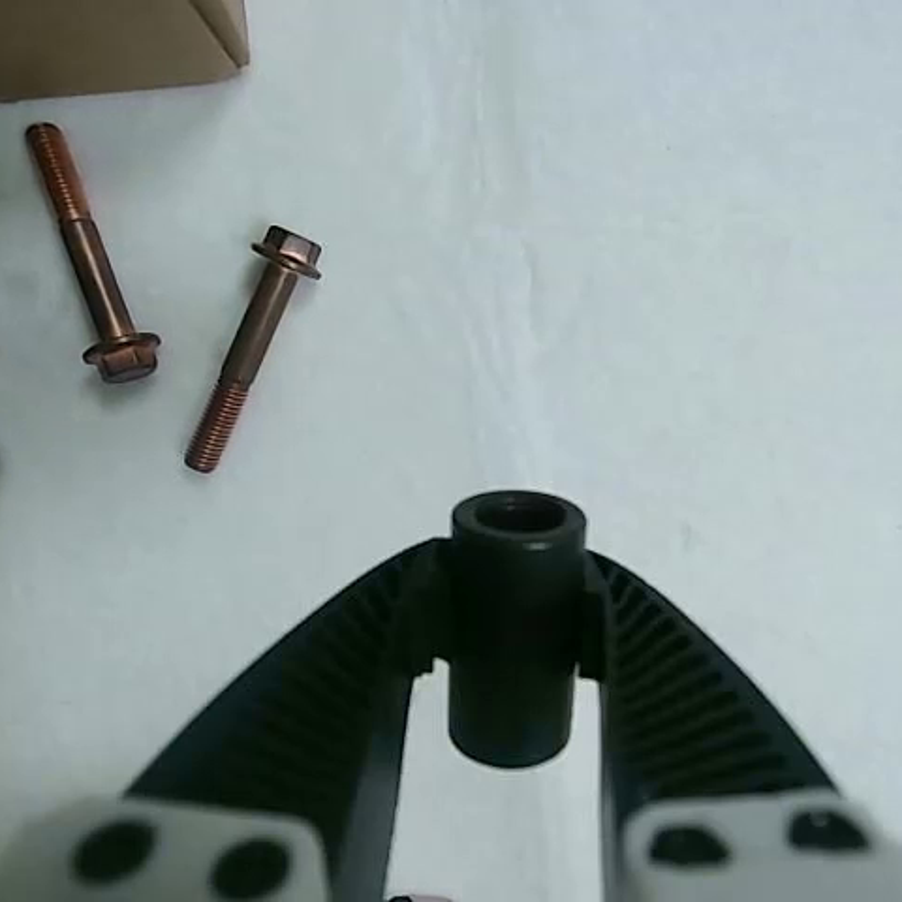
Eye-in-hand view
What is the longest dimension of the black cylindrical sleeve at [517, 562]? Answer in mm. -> ~43mm
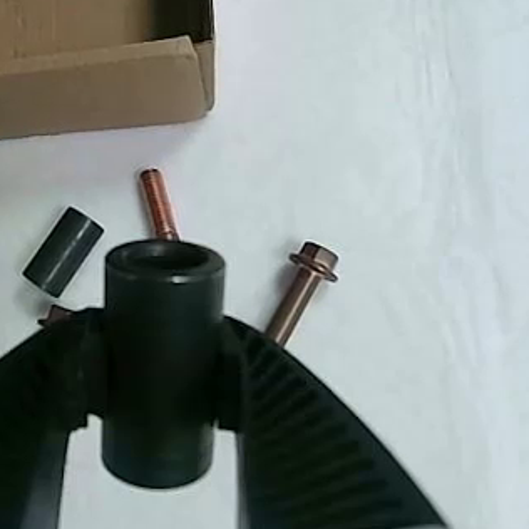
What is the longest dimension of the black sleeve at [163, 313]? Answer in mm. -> ~44mm
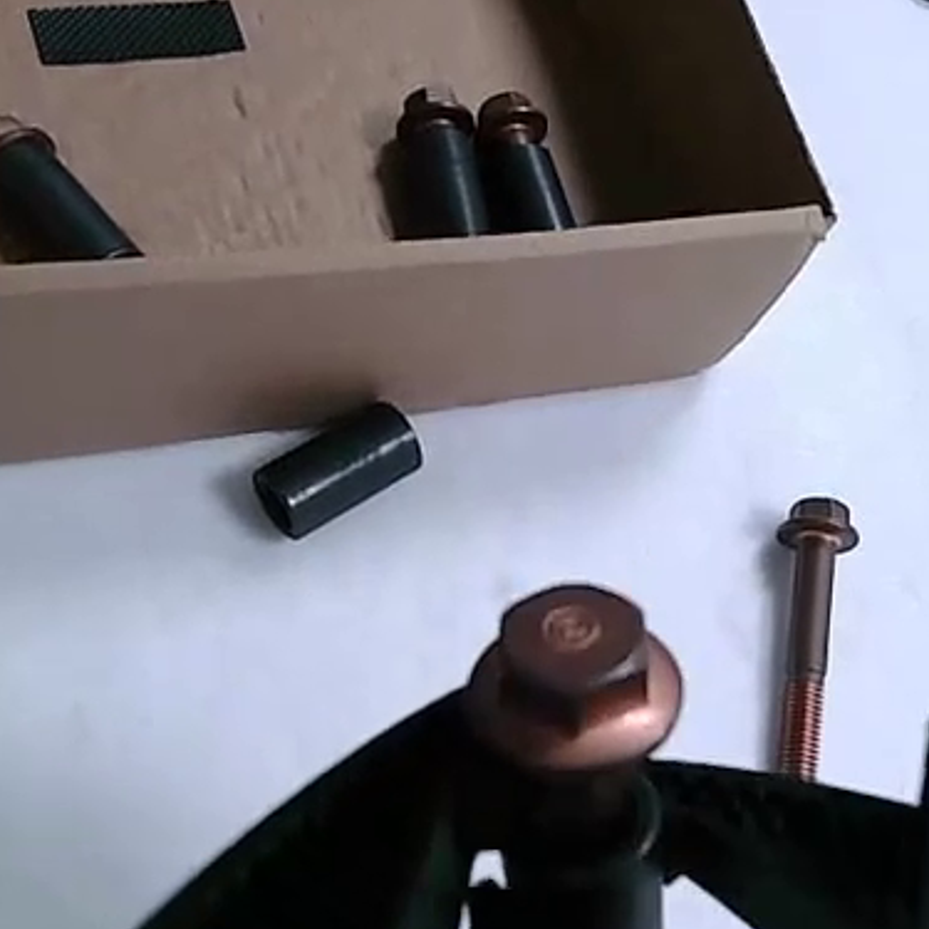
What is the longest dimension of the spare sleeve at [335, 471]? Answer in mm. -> ~36mm
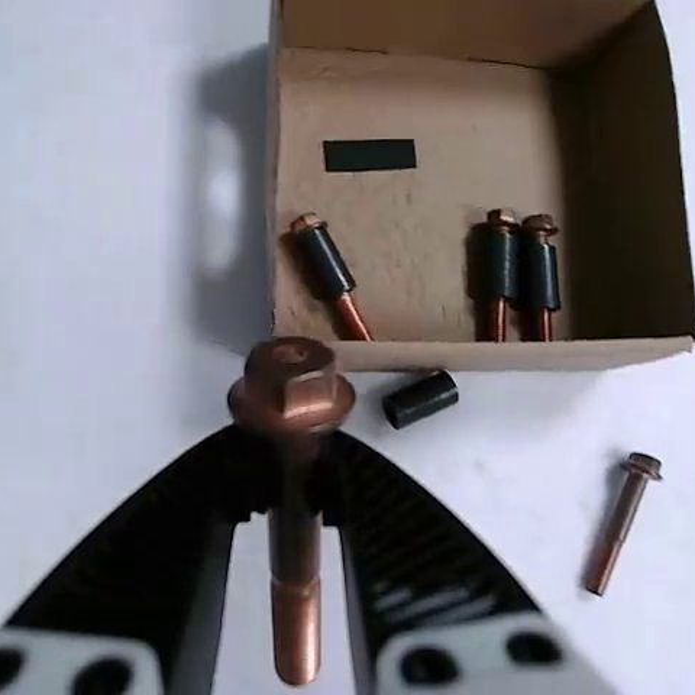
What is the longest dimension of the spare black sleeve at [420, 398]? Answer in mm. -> ~37mm
